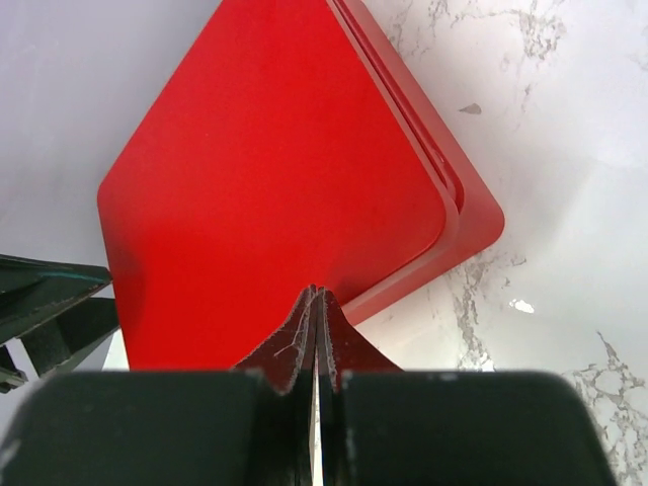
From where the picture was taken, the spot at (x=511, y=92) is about 19.5 cm away.
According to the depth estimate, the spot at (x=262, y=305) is 18.4 cm from the camera.
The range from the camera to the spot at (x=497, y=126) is 19.7 cm.
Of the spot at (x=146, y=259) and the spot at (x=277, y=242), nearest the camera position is the spot at (x=277, y=242).
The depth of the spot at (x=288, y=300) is 17.4 cm.
